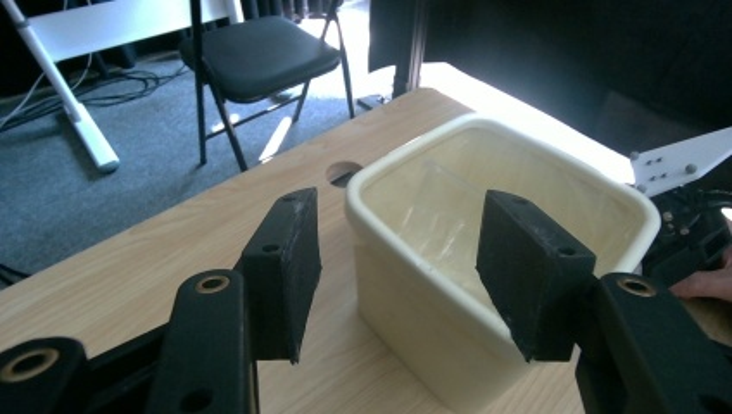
Of the spot at (411,135) and the spot at (116,214), the one nearer the lens is the spot at (411,135).
The spot at (461,133) lies at a distance from the spot at (6,171) of about 168.9 cm.
From where the picture was taken, the spot at (299,187) is about 44.8 cm away.
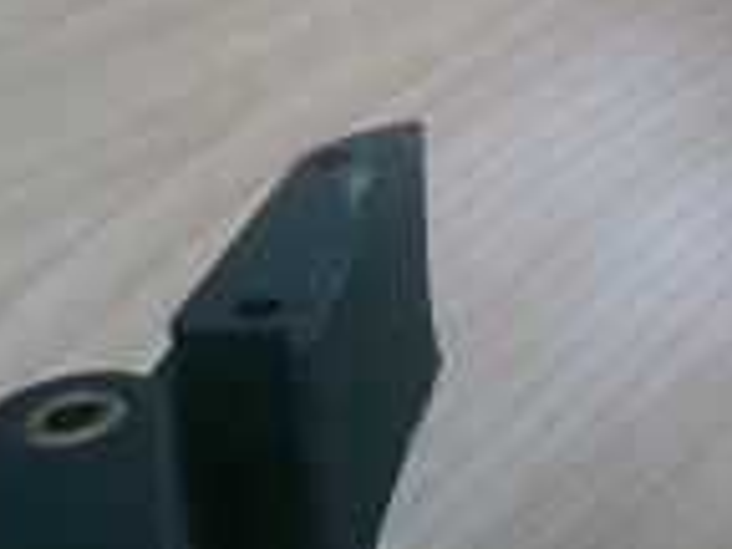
Of the spot at (465,297) and the spot at (332,180), the one nearer the lens is the spot at (332,180).
The spot at (465,297) lies at a distance from the spot at (332,180) of about 9.1 cm.
From where the picture was taken, the spot at (373,251) is about 8.9 cm away.
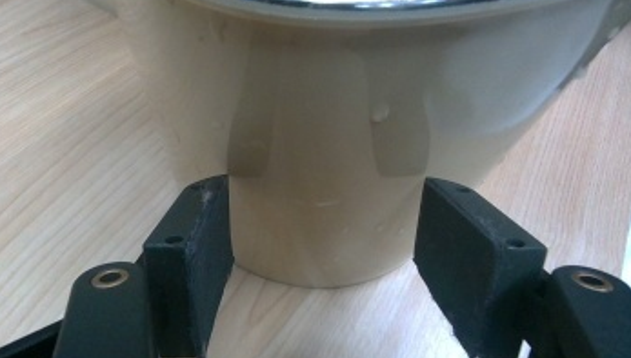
Of the spot at (586,73) and the spot at (266,238), the one nearer the lens is the spot at (266,238).
The spot at (608,217) lies at a distance from the spot at (246,9) of about 21.2 cm.
From where the picture was taken, the spot at (371,295) is about 16.5 cm away.
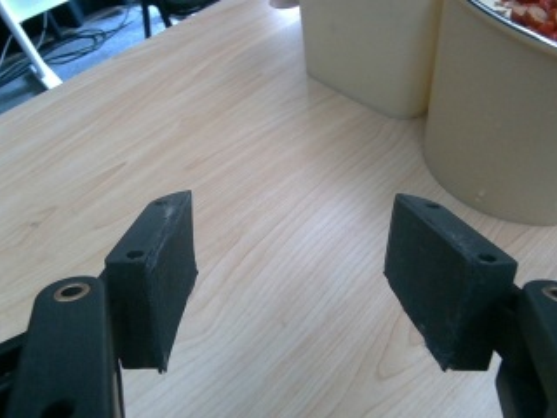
Of the spot at (549,173) and the spot at (21,136), the one nearer the lens is the spot at (549,173).
The spot at (21,136) lies at a distance from the spot at (549,173) of about 47.1 cm.
From where the picture was taken, the spot at (514,265) is about 7.3 cm away.
